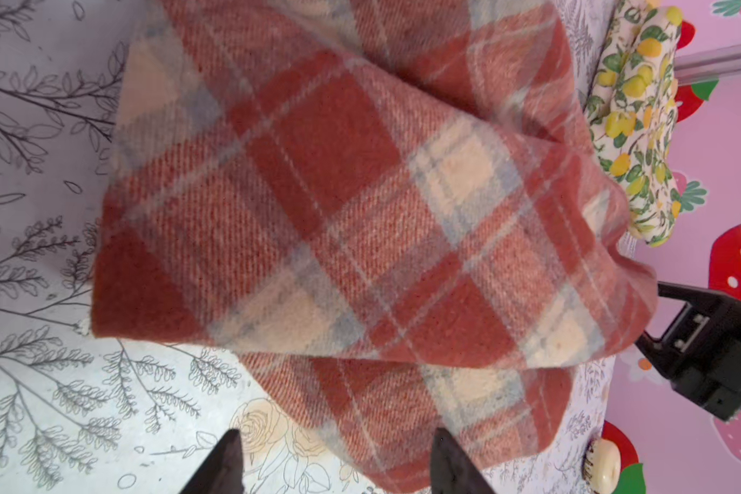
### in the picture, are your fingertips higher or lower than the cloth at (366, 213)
In the picture, the fingertips appear lower than the cloth at (366, 213).

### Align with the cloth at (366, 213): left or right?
It's right for the cloth at (366, 213).

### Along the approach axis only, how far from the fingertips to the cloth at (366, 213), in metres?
0.059 metres in the pointing direction.

